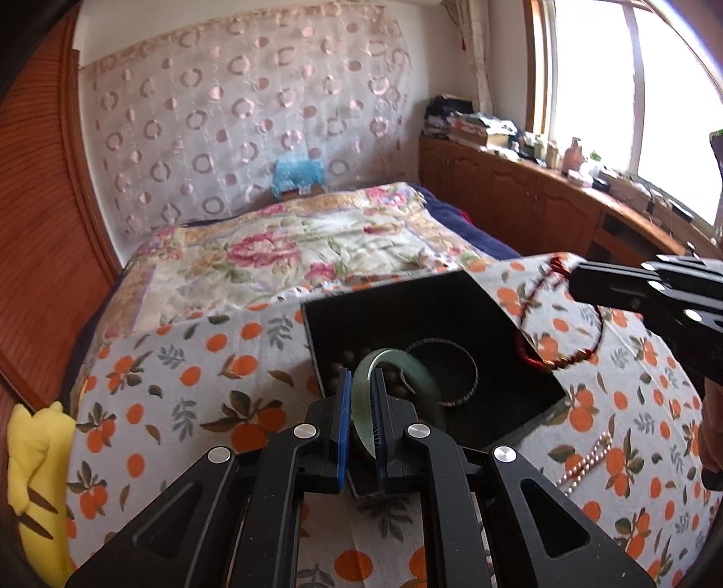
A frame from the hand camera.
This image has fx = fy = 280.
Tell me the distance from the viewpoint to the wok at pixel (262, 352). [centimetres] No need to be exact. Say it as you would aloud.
Not in the image
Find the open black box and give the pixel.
(406, 311)
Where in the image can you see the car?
No car visible
